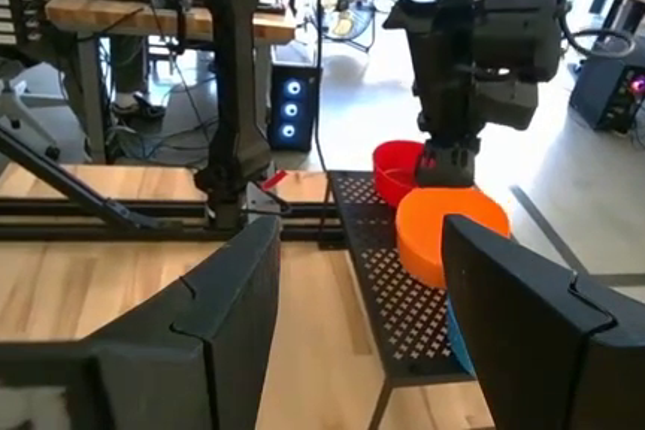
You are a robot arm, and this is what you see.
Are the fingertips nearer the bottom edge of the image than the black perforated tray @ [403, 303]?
Nope
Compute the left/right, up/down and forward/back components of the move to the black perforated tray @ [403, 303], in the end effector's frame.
0.068 meters to the right, then 0.256 meters down, then 0.315 meters forward
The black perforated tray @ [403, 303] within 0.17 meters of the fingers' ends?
Nope
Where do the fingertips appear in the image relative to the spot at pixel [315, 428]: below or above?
Above
